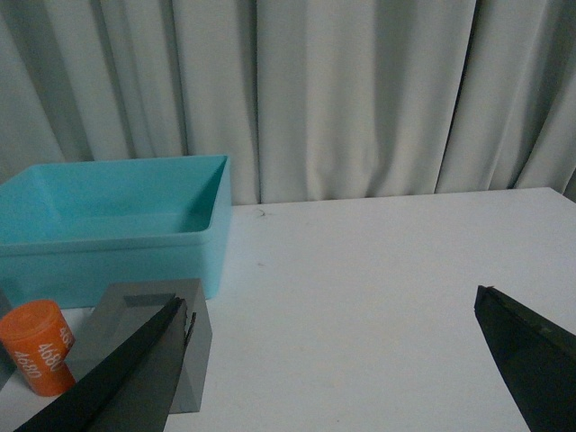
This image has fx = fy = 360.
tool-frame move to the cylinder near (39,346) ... 224 millimeters left, 178 millimeters down and 135 millimeters forward
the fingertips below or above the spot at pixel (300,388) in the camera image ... above
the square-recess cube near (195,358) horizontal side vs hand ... left
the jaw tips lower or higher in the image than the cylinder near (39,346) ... higher
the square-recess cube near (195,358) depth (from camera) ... 320 millimeters
